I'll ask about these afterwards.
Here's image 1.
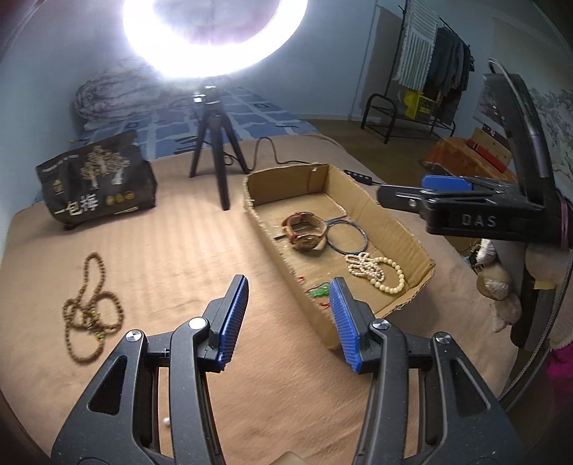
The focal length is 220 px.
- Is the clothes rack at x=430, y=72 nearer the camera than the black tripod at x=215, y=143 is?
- No
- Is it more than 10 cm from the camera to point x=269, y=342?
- Yes
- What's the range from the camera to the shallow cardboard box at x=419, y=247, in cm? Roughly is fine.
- It's about 26 cm away.
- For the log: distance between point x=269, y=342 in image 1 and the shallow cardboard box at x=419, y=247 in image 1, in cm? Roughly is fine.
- It's about 22 cm.
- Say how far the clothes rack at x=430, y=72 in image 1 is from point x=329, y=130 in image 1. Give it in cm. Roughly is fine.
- My estimate is 130 cm.
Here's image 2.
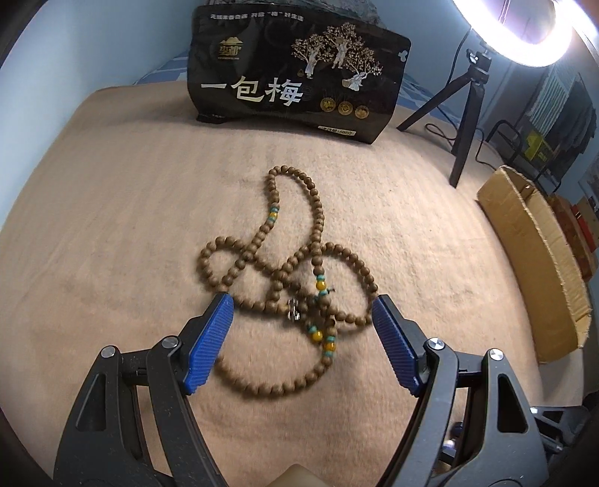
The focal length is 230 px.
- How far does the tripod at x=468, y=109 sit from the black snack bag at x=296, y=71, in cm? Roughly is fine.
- My estimate is 23 cm.
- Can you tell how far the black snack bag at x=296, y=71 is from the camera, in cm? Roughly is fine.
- Somewhere near 19 cm.
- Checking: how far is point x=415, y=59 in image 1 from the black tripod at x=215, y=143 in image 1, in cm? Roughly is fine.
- About 205 cm.
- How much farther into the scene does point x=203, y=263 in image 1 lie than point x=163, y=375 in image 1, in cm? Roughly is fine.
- 11 cm farther.
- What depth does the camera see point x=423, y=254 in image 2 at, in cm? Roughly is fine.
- I'd say 17 cm.
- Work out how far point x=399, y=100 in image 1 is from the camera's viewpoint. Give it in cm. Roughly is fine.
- Somewhere near 179 cm.
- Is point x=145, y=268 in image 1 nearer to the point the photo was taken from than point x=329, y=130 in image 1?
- Yes
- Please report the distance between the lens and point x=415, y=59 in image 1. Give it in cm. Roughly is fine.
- Approximately 126 cm.
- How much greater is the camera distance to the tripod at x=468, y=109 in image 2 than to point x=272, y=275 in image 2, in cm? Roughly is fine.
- By about 7 cm.
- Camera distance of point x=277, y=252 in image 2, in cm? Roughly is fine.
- 15 cm, roughly.
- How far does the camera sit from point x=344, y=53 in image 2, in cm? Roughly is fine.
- 18 cm from the camera.
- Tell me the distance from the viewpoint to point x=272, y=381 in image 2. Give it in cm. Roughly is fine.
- About 10 cm.
